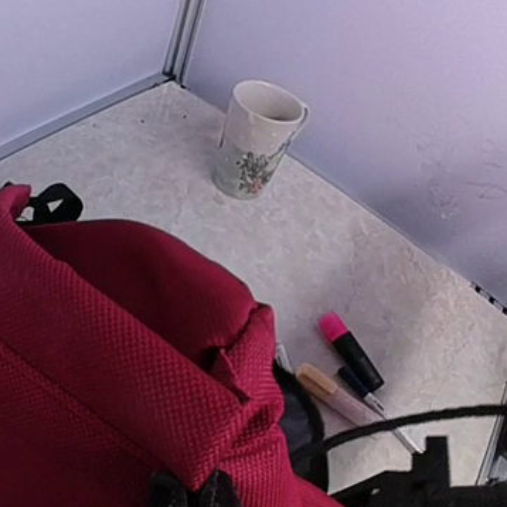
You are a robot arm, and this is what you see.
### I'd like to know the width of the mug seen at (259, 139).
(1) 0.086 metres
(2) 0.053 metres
(1) 0.086 metres

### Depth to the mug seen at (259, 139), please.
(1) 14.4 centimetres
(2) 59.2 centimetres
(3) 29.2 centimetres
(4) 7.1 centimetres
(2) 59.2 centimetres

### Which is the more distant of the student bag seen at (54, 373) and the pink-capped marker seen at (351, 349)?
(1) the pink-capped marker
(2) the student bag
(1) the pink-capped marker

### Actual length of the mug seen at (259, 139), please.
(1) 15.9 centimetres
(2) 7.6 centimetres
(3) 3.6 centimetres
(1) 15.9 centimetres

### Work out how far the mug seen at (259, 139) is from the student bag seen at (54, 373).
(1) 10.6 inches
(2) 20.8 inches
(2) 20.8 inches

